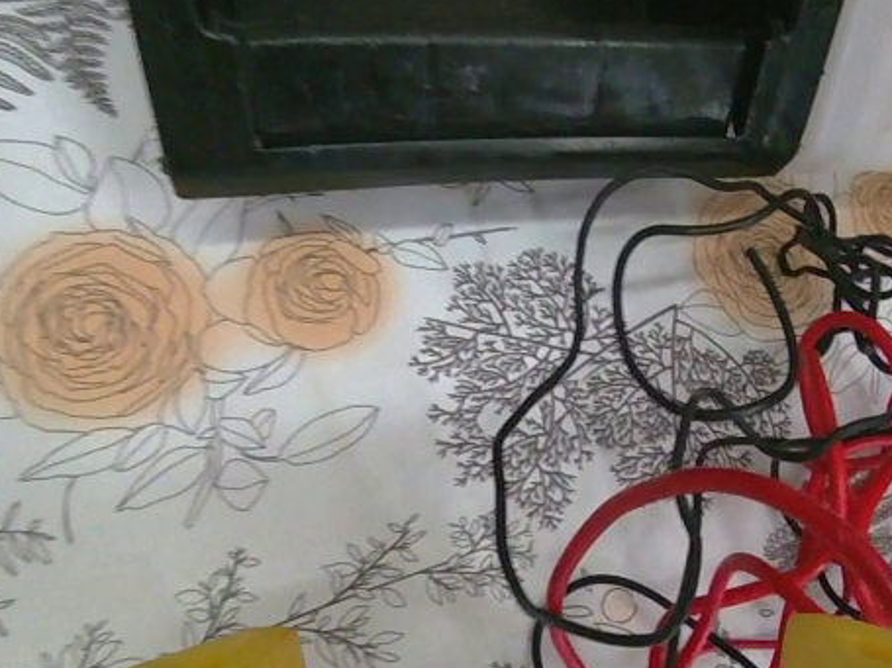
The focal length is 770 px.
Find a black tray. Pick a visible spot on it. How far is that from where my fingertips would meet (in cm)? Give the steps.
Where the fingertips would meet: pixel (540, 658), depth ≈ 9.4 cm
Black tray: pixel (330, 46), depth ≈ 12.3 cm
Ahead = object depth − fingertip depth = 12.3 − 9.4 = 2.9 cm
Right of the fingertips ≈ -3.4 cm
Down from the fingertips ≈ -8.8 cm
Total distance = √(ahead² + right² + down²) = √(2.9² + (-3.4)² + (-8.8)²) = 9.9 cm
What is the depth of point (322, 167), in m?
0.132
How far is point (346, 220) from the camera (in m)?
0.162
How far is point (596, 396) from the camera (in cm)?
16.6
